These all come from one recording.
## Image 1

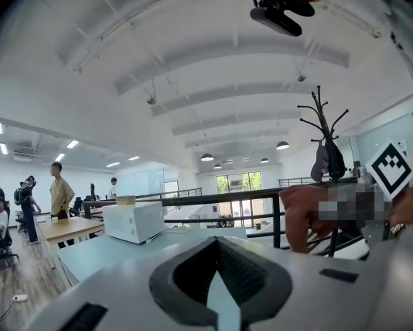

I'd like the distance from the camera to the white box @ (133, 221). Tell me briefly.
Close to 0.6 m.
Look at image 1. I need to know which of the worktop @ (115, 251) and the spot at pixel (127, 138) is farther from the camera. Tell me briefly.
Probably the spot at pixel (127, 138).
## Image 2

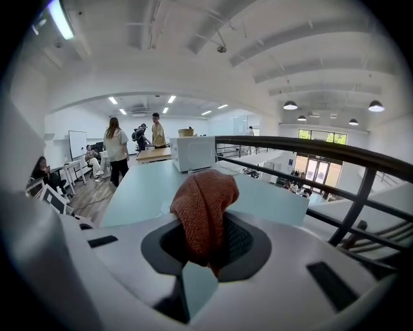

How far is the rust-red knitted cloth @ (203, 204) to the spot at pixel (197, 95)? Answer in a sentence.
I'd say 3.1 m.
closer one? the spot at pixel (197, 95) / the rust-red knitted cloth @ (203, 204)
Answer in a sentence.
That would be the rust-red knitted cloth @ (203, 204).
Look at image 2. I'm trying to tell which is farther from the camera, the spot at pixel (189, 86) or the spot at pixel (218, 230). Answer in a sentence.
It's the spot at pixel (189, 86).
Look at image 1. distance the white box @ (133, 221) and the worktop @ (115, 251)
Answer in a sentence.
The distance is about 0.2 m.
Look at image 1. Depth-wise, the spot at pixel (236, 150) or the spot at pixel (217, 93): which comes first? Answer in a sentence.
It looks like the spot at pixel (217, 93) is nearer.
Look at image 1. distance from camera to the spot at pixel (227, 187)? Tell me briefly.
Roughly 5.9 m from the viewpoint.
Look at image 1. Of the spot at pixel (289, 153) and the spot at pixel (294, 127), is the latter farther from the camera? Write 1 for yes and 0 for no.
0
